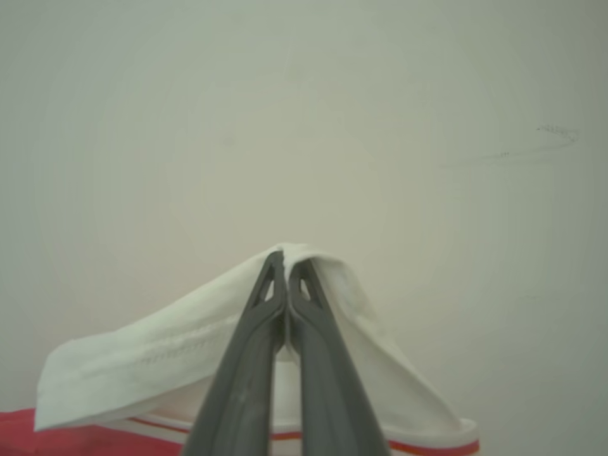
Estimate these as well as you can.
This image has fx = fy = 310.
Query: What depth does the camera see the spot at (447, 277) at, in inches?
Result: 9.9
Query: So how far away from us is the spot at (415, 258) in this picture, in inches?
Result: 10.1
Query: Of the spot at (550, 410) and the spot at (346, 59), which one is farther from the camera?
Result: spot at (346, 59)
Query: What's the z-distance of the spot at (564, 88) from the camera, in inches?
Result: 9.7
